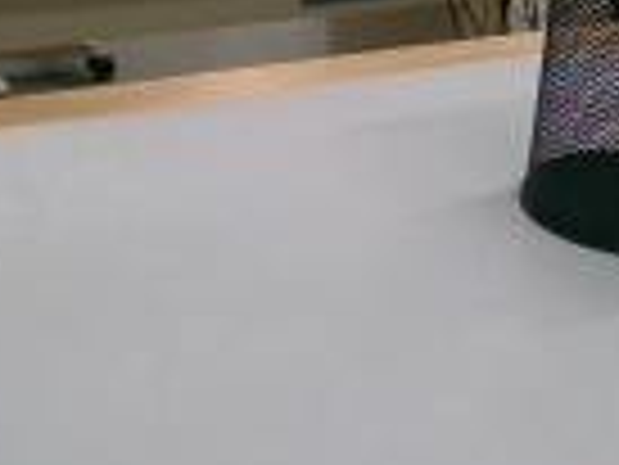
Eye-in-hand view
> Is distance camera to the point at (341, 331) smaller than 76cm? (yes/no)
Yes
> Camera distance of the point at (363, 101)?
49.9cm
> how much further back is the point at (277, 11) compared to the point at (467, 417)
136.5cm
